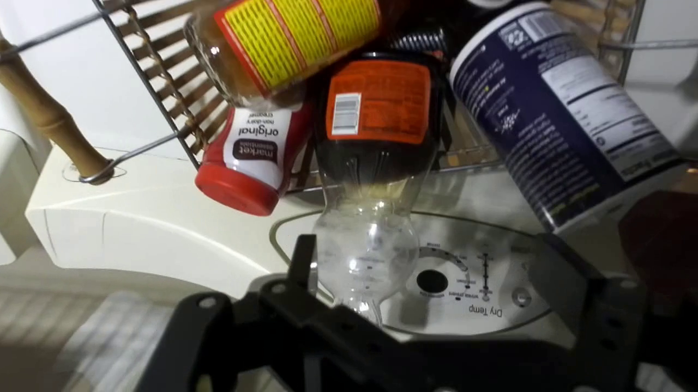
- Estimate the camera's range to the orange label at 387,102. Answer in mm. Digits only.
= 285
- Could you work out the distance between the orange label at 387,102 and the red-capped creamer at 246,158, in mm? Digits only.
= 109
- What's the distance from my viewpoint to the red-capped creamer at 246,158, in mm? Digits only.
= 289
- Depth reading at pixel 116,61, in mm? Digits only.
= 382
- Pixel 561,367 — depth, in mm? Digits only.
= 80
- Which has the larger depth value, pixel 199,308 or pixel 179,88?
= pixel 179,88
